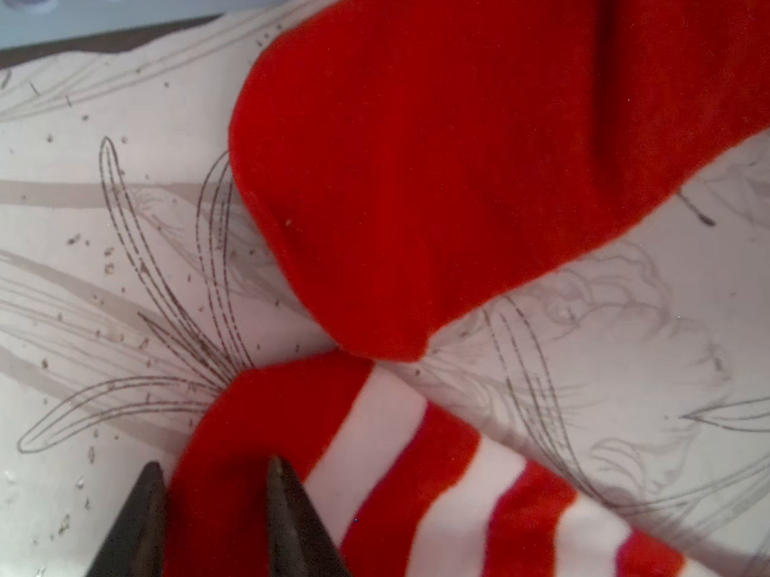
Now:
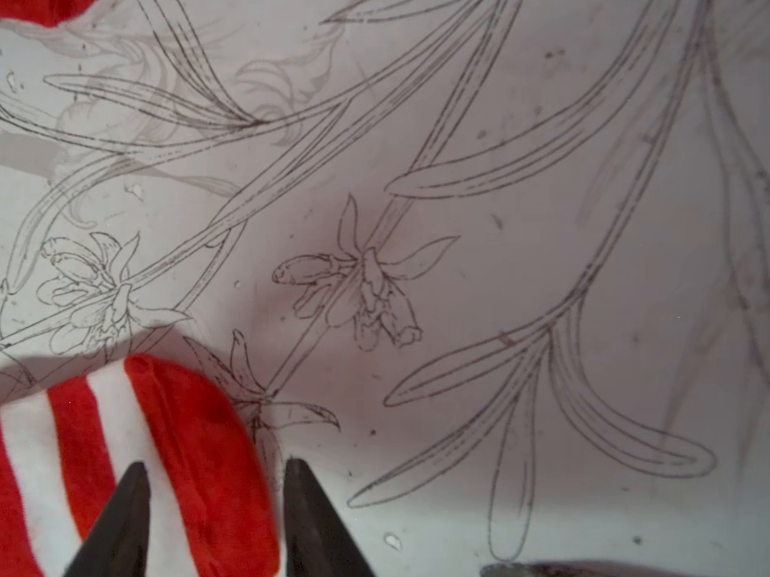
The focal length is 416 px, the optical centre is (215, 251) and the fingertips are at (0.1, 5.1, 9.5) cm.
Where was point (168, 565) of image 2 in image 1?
out of view
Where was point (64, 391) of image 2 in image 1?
out of view
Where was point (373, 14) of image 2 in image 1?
[727, 421]
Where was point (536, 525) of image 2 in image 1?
out of view
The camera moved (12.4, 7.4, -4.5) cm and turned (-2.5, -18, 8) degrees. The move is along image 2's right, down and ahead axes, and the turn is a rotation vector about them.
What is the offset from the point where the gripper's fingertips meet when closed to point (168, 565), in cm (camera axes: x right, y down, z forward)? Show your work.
Same point in image 1: out of view, so can't triangulate
Depth: about 12.2 cm
Right of the camera: about -1.4 cm
Down from the camera: about 8.6 cm
From the fingertips = (right, down, depth) - fingertips = (-1.4, 8.6, 12.2) - (0.1, 5.1, 9.5) = (-1.5, 3.5, 2.7) cm
Between the fingers? no
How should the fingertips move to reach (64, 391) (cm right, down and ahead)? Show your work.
Same point in image 1: out of view, so can't triangulate
Depth: about 13.0 cm
Right of the camera: about -4.7 cm
Down from the camera: about 4.1 cm
From the fingertips = (right, down, depth) - fingertips = (-4.7, 4.1, 13.0) - (0.1, 5.1, 9.5) = (-4.8, -1.0, 3.5) cm
Between the fingers? no
